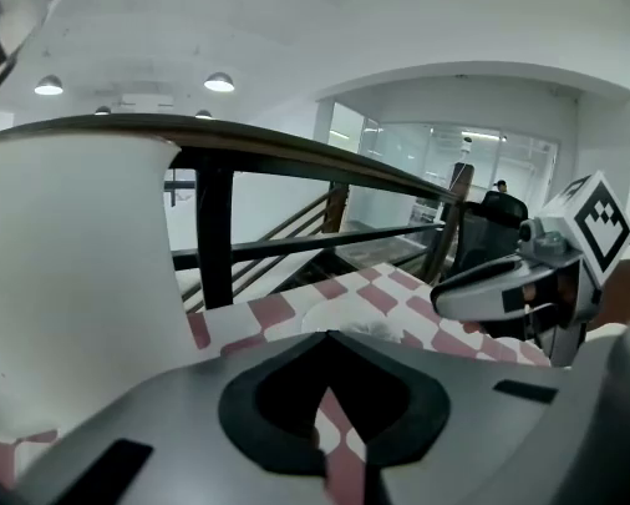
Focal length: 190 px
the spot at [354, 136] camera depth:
3.7 m
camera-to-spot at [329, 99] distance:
2.6 m
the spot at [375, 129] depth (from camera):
3.6 m
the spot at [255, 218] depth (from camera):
2.0 m
